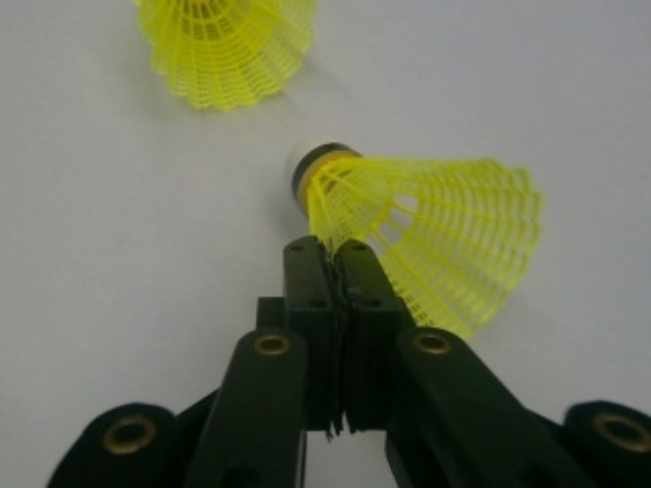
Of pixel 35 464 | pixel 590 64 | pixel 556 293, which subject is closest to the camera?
pixel 35 464

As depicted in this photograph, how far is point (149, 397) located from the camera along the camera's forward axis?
124mm

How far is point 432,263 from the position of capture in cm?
15.2

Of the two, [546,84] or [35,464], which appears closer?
[35,464]

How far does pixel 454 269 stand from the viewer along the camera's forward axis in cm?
15.0

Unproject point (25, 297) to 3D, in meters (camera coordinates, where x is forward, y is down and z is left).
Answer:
(0.131, 0.017, 0.095)

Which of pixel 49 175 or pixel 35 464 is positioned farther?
pixel 49 175

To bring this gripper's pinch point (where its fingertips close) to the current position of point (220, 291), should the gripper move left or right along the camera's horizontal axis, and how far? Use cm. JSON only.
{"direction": "left", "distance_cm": 3.3}

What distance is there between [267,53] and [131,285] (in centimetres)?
11.7

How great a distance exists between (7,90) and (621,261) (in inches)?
9.88

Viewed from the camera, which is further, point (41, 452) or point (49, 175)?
point (49, 175)

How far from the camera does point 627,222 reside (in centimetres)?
18.6

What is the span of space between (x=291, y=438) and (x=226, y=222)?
112mm

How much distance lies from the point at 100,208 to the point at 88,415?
7.0cm

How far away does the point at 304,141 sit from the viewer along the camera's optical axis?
0.179 meters

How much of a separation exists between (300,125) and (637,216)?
14.1 cm

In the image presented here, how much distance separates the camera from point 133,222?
0.150m

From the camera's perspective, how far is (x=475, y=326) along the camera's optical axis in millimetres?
145

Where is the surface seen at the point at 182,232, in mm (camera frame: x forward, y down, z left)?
(151, -4, 50)

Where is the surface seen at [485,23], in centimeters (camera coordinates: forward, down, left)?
(23.7, -11.5, -8.2)

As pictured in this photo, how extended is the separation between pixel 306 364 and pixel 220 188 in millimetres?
108

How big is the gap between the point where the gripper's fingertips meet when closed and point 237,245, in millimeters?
50

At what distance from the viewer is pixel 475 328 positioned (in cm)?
14.5

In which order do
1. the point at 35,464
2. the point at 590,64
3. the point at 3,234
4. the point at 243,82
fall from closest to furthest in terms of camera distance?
the point at 35,464, the point at 3,234, the point at 243,82, the point at 590,64

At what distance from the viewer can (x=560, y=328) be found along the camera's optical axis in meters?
0.158

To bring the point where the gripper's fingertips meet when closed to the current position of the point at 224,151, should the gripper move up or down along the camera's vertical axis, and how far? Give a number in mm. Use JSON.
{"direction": "up", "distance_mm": 45}

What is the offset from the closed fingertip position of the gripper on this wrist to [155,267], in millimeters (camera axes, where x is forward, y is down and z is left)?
(30, -1, 55)
